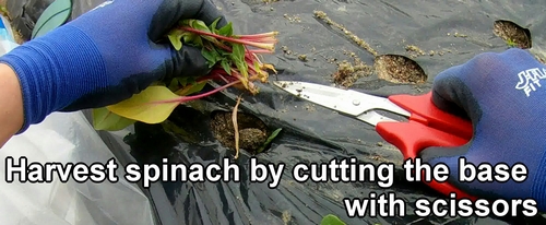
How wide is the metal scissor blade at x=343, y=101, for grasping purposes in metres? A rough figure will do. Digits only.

0.02

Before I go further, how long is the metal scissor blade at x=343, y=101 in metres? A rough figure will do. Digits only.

0.12

